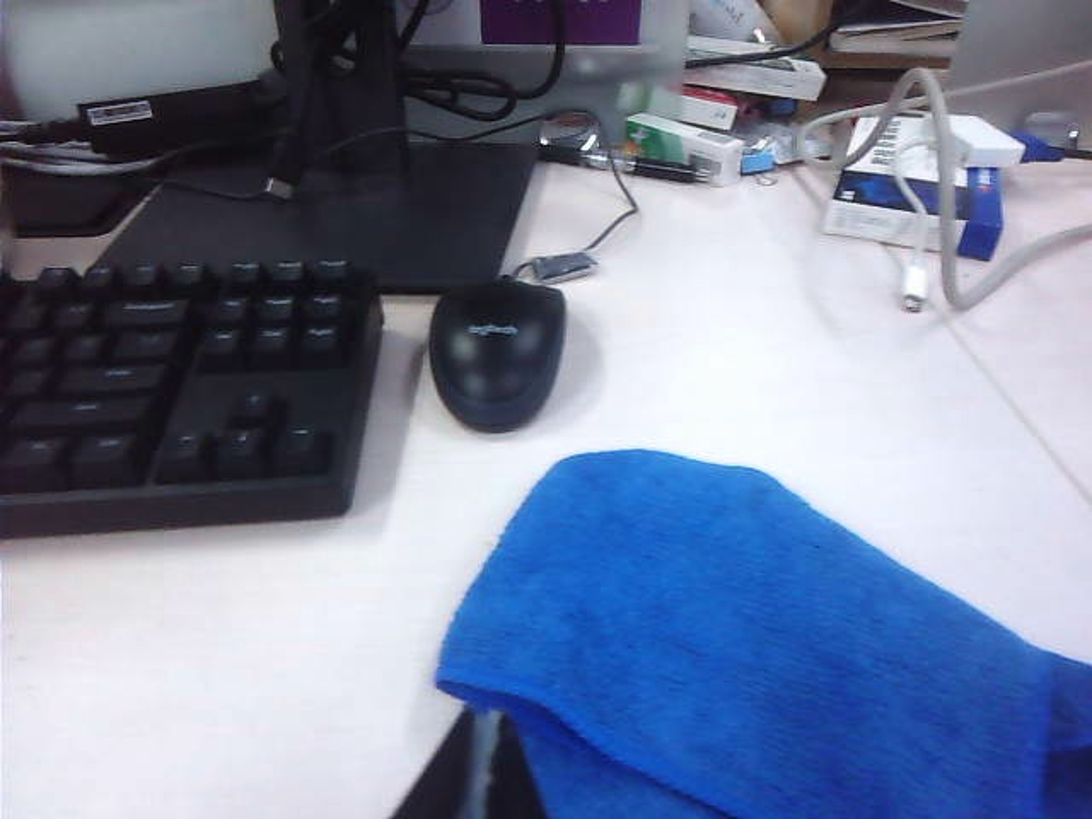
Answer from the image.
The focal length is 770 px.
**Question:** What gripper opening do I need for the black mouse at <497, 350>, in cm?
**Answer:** approximately 5.7 cm

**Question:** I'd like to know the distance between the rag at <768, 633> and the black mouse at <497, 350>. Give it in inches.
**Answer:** approximately 6.2 in

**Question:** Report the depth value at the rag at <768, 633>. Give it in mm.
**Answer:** approximately 220 mm

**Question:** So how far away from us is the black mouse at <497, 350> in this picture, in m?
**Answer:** approximately 0.319 m

